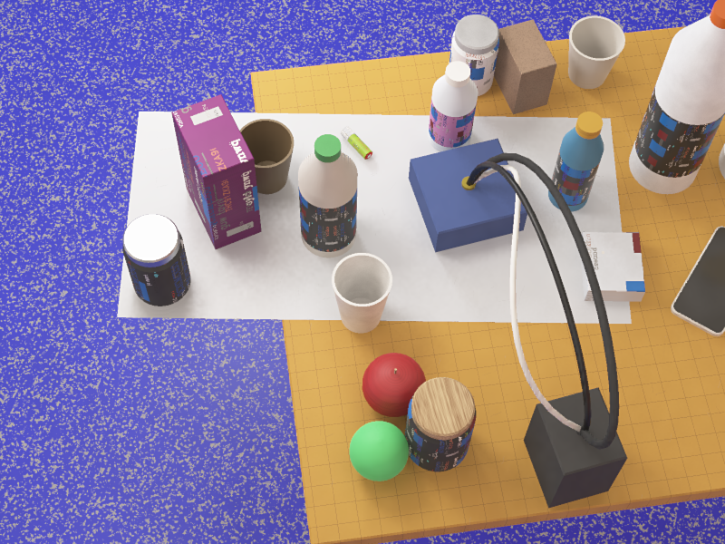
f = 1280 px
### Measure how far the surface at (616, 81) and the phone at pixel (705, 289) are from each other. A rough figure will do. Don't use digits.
Thirty-three centimetres.

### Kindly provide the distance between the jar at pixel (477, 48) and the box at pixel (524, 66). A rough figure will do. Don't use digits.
Six centimetres.

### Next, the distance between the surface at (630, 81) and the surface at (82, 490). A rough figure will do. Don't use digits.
One hundred fourteen centimetres.

